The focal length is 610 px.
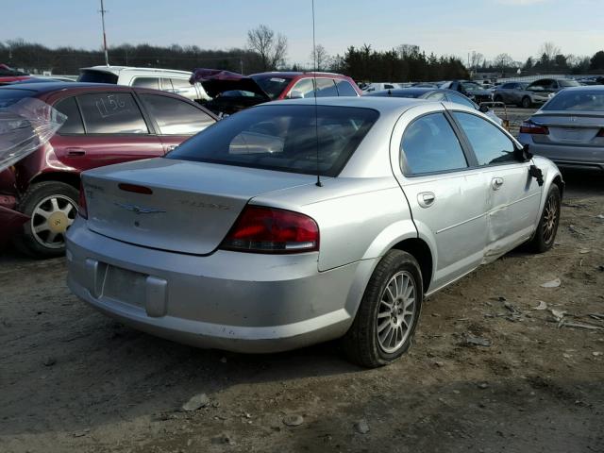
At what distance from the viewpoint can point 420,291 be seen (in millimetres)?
3732

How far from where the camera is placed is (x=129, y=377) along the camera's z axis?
336cm

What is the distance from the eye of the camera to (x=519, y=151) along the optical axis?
5.12 meters

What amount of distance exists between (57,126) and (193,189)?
3089 mm

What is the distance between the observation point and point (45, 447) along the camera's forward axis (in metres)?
2.72

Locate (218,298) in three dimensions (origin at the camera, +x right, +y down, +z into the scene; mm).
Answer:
(-391, 338, 2857)

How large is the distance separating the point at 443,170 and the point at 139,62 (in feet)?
209

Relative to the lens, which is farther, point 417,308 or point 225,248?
point 417,308

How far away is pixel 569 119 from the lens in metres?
8.98

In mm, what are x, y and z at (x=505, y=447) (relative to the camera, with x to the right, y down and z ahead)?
(918, 998, 2756)

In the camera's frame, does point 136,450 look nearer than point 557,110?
Yes

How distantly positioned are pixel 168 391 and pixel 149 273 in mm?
679

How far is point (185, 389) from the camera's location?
324 cm

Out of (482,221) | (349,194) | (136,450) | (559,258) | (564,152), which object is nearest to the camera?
(136,450)

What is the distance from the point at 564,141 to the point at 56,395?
809cm

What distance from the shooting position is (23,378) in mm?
3344

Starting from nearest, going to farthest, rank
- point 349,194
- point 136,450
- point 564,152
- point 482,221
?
1. point 136,450
2. point 349,194
3. point 482,221
4. point 564,152

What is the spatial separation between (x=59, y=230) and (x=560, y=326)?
4288 mm

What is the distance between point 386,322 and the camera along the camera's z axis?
3482mm

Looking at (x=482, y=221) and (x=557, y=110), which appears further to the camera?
(x=557, y=110)

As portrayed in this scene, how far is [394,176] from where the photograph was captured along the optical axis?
3551 mm

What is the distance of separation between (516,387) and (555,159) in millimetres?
6549

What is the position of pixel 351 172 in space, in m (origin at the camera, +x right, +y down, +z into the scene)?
(0.27, -0.30, 3.37)
